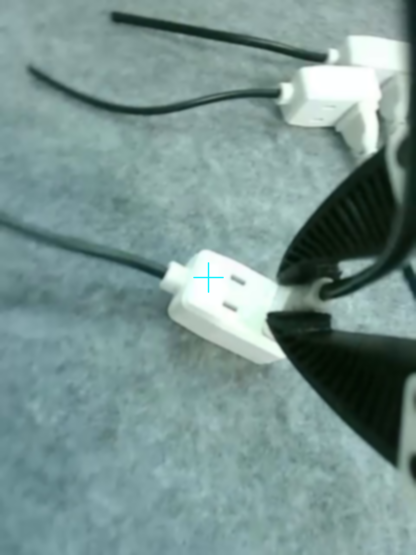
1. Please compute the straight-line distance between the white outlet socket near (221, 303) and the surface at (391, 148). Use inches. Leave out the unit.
2.9
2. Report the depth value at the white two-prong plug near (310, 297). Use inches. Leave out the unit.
4.6
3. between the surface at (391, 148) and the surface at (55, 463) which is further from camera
surface at (55, 463)
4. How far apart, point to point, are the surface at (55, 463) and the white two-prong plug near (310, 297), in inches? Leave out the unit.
3.6
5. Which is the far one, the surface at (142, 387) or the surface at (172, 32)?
surface at (172, 32)
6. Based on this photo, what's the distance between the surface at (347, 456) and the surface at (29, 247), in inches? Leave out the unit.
5.6
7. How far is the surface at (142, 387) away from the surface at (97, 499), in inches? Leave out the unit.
1.4
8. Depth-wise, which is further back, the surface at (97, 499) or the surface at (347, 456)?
surface at (347, 456)
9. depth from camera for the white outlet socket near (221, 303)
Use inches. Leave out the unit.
5.3
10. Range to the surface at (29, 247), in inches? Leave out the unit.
5.3
